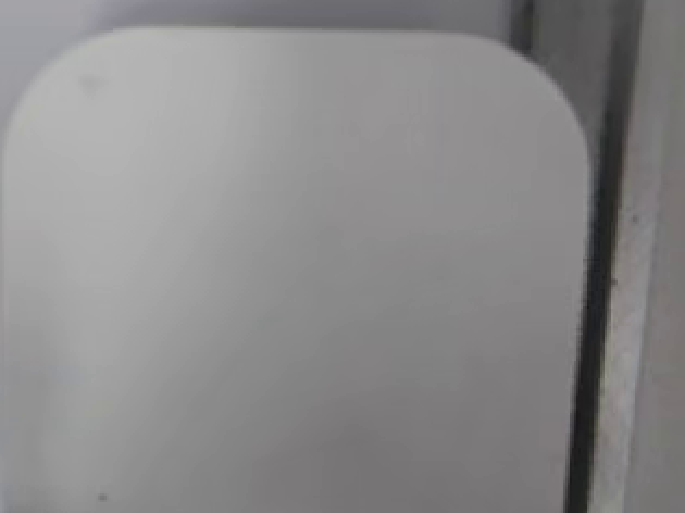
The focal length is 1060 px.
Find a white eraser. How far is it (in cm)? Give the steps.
Position in the image: (288, 361)
Endpoints: (5, 498), (562, 498)
Size in the image = 562 − 5 = 557 px
Real size ≈ 5.9 cm
Depth = focal length × real size ÷ size in the image = 1060 × 5.9 ÷ 557 = 11.2 cm
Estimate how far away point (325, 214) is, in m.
0.108
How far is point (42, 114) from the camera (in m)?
0.109
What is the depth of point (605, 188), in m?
0.135
